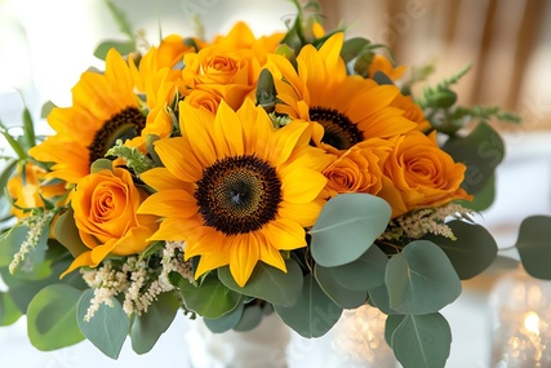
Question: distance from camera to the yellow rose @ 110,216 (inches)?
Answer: 28.0

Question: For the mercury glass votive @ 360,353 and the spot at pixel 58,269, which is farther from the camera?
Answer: mercury glass votive @ 360,353

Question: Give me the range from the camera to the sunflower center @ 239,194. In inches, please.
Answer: 28.4

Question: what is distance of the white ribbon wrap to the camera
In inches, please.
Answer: 33.7

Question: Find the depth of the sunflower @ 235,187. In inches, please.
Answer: 28.4

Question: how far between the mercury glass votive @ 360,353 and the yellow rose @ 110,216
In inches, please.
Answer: 13.0

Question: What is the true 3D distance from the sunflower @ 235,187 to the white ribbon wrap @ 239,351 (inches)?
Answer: 7.1

